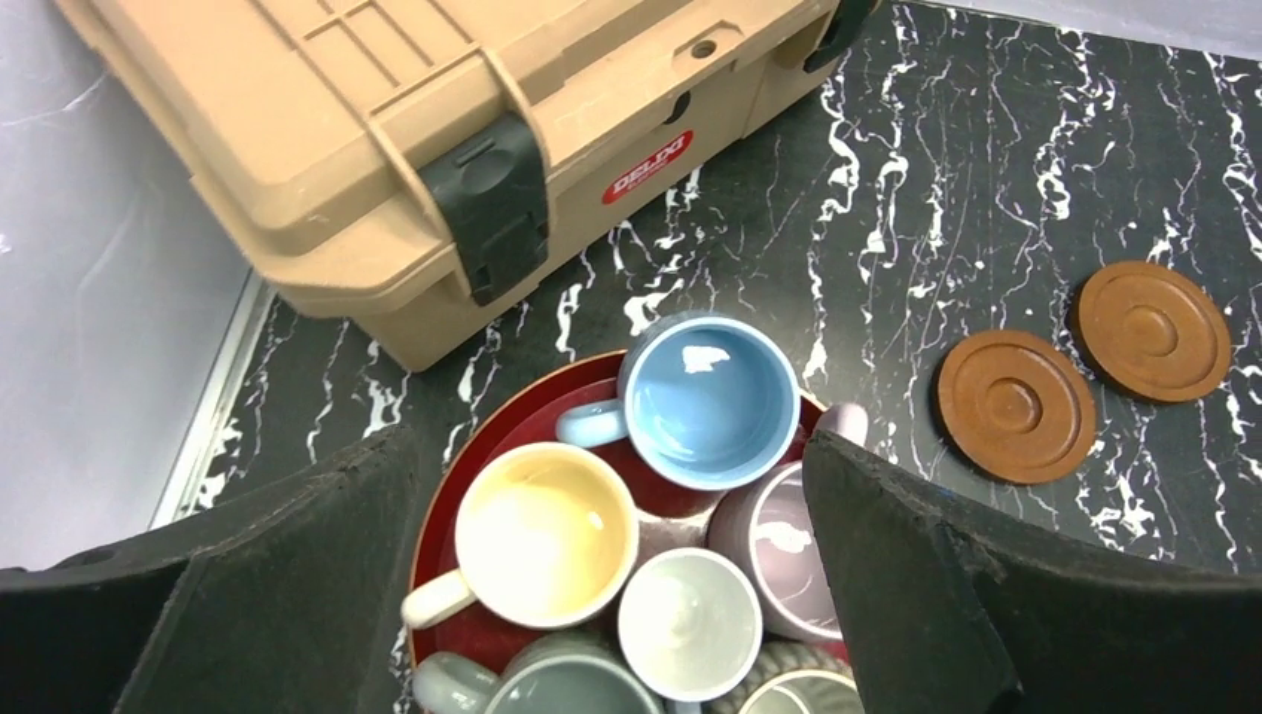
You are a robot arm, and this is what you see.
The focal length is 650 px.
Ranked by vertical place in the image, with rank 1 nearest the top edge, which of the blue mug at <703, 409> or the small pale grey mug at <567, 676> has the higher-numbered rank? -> the small pale grey mug
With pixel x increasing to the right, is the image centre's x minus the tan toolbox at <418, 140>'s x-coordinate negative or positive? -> positive
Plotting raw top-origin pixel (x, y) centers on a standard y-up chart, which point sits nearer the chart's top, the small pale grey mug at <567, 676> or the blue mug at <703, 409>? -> the small pale grey mug
